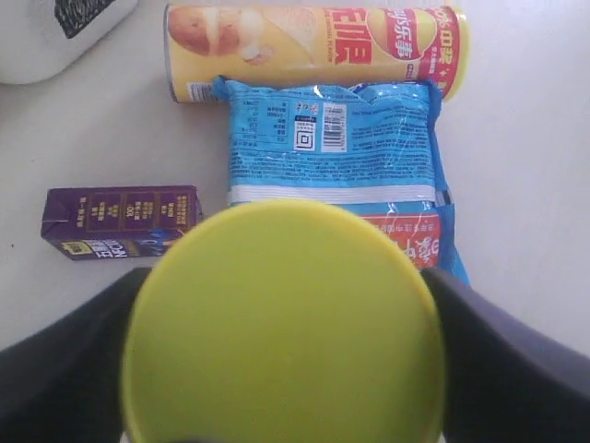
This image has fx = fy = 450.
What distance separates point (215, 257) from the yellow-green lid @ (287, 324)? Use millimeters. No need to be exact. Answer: around 22 mm
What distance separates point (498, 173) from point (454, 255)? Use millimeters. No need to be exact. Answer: around 92 mm
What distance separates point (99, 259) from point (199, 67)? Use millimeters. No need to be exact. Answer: around 148 mm
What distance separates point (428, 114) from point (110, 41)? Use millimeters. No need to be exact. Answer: around 269 mm
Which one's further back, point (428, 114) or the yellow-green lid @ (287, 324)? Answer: point (428, 114)
